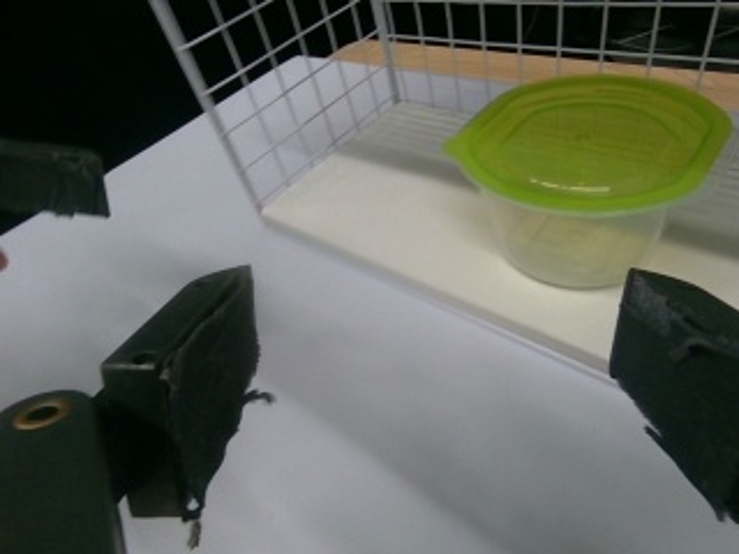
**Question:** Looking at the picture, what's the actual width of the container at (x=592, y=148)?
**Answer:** 102 mm.

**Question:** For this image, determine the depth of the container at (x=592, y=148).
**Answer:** 213 mm.

